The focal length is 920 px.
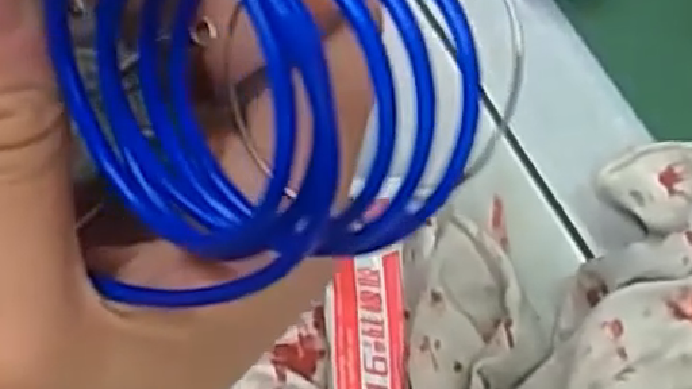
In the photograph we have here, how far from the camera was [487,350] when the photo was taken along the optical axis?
325 mm

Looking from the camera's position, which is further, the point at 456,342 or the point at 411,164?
the point at 456,342

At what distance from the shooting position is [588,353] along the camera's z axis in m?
0.31

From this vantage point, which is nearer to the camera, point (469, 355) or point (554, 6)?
point (469, 355)

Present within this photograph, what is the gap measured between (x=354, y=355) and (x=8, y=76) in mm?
214

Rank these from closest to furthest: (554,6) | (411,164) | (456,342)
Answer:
(411,164), (456,342), (554,6)

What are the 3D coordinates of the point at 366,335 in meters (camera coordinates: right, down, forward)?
(0.007, 0.048, 0.320)

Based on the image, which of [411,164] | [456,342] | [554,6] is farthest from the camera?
[554,6]

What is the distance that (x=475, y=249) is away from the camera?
0.34m

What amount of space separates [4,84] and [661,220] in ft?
0.86

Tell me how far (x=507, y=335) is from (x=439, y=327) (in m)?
0.02

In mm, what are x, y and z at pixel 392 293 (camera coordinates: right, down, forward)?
(16, 35, 325)

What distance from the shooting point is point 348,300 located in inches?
12.68

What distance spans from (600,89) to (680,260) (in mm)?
91

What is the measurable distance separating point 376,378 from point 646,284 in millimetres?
97

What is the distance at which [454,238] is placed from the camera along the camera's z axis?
346mm

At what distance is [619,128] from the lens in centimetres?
36.6

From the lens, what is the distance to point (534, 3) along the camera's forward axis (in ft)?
1.25

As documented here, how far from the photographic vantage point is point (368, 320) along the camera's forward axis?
0.32 metres

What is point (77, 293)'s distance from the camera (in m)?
0.13

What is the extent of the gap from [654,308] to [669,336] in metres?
0.01

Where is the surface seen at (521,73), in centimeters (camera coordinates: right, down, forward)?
(7.3, -5.1, 38.1)
